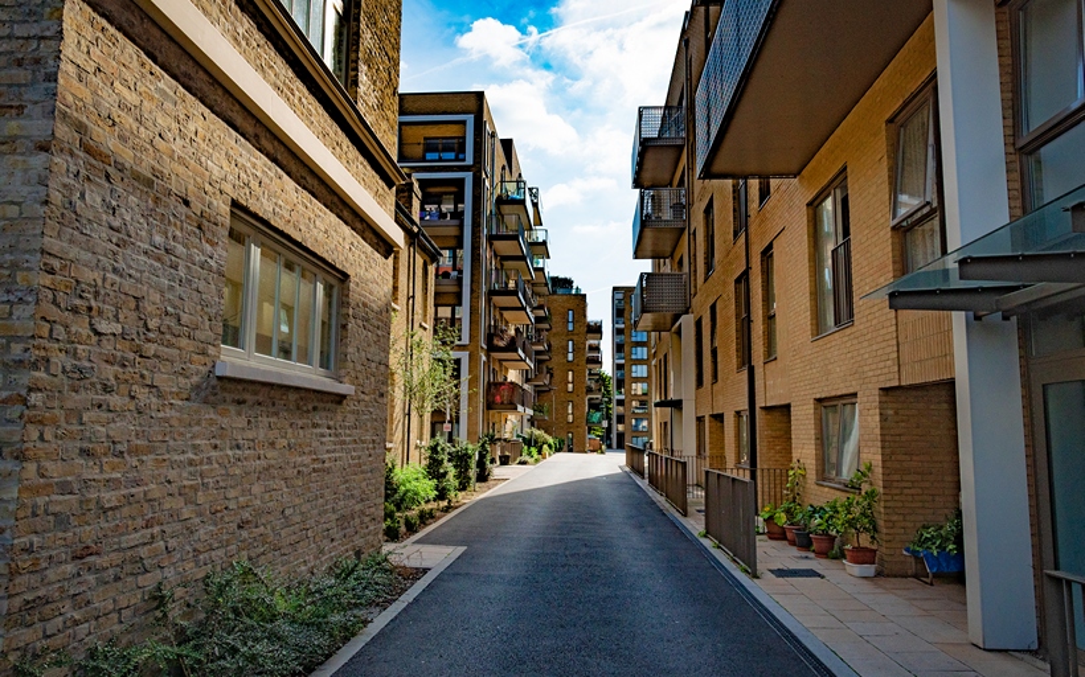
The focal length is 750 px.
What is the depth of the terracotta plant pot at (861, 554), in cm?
839.1
